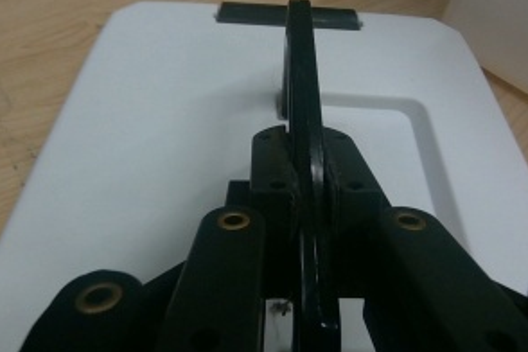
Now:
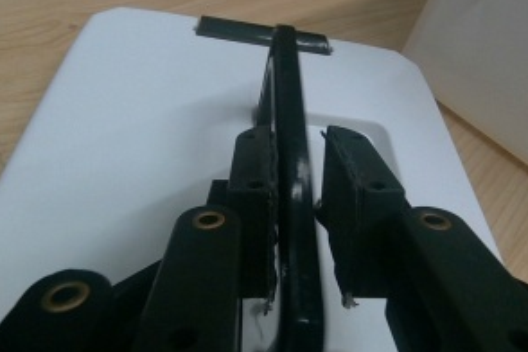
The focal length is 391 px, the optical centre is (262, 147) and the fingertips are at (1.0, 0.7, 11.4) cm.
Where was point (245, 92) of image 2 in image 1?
[267, 77]
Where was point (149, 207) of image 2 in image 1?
[176, 205]
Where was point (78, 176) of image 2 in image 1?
[103, 177]
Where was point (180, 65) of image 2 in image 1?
[200, 55]
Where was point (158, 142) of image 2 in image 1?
[181, 137]
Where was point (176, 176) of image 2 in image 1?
[201, 172]
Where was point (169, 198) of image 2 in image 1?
[196, 195]
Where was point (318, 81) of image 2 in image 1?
[347, 59]
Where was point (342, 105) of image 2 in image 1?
[374, 82]
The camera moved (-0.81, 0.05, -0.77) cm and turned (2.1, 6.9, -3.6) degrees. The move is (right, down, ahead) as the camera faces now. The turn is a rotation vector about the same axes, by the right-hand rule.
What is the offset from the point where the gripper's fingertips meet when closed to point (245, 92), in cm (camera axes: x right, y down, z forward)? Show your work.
Match in image 1: (267, 77)
Lens distortion: small
With the camera's turn undone = (267, 77) rotated by (-2.1, -6.9, 3.6) degrees = (224, 90)
Shift in x = 224 - 245 = -21 px
Pixels from centre = 224 - 262 = -38 px
Depth = (focal length * move right - pixels from centre * move ahead) / shift = (391 * (-0.81) - (-38) * (-0.77)) / (-21) = (-316.71 - 29.26) / (-21) = -345.97 / (-21) = 16.5 cm
Right of the camera = (x - centre x) * depth / focal length = (245 - 262) * 16.5 / 391 = -0.7 cm
Down from the camera = (y - centre y) * depth / focal length = (92 - 147) * 16.5 / 391 = -2.3 cm
From the fingertips = (right, down, depth) - fingertips = (-0.7, -2.3, 16.5) - (1.0, 0.7, 11.4) = (-1.7, -3.0, 5.1) cm
Would the fingertips close on that exact spot? no
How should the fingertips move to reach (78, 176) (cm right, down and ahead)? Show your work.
Match in image 1: (103, 177)
Lens distortion: small
With the camera's turn undone = (103, 177) rotated by (-2.1, -6.9, 3.6) degrees = (42, 181)
Shift in x = 42 - 78 = -36 px
Pixels from centre = 42 - 262 = -220 px
Depth = (focal length * move right - pixels from centre * move ahead) / shift = (391 * (-0.81) - (-220) * (-0.77)) / (-36) = (-316.71 - 169.4) / (-36) = -486.11 / (-36) = 13.5 cm
Right of the camera = (x - centre x) * depth / focal length = (78 - 262) * 13.5 / 391 = -6.4 cm
Down from the camera = (y - centre y) * depth / focal length = (176 - 147) * 13.5 / 391 = 1.0 cm
From the fingertips = (right, down, depth) - fingertips = (-6.4, 1.0, 13.5) - (1.0, 0.7, 11.4) = (-7.4, 0.3, 2.1) cm
Would the fingertips close on that exact spot? no
